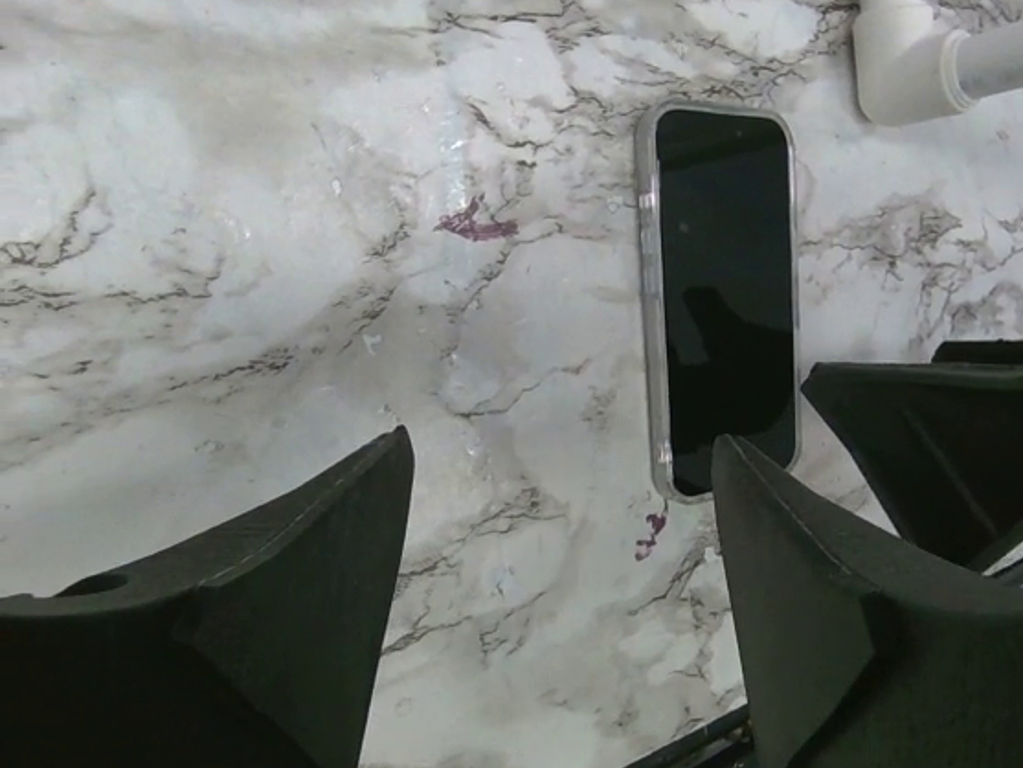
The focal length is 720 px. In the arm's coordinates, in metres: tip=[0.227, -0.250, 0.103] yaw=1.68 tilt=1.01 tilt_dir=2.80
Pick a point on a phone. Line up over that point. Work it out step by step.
Phone: pixel (717, 177)
Where the gripper would land: (408, 418)
Error right in the picture ≈ 0.111 m
Error up in the picture ≈ 0.085 m
Picture right, in the arm's axes = (cos(yaw), sin(yaw)) = (cos(1.68), sin(1.68)) = (-0.109, 0.994)
Picture up, in the arm's axes = (-sin(yaw), cos(yaw)) = (-0.994, -0.109)
Move = error right × picture right + error up × picture up = 0.111 × (-0.109, 0.994) + 0.085 × (-0.994, -0.109) = (-0.097, 0.101) m
New position = tip + move = (0.227, -0.250) + (-0.097, 0.101) = (0.130, -0.149) m
Distance to move = √((-0.097)² + 0.101²) = 0.140 m
Lined up before the move (within 0.02 m)? 0.140 ≥ 0.02, so no
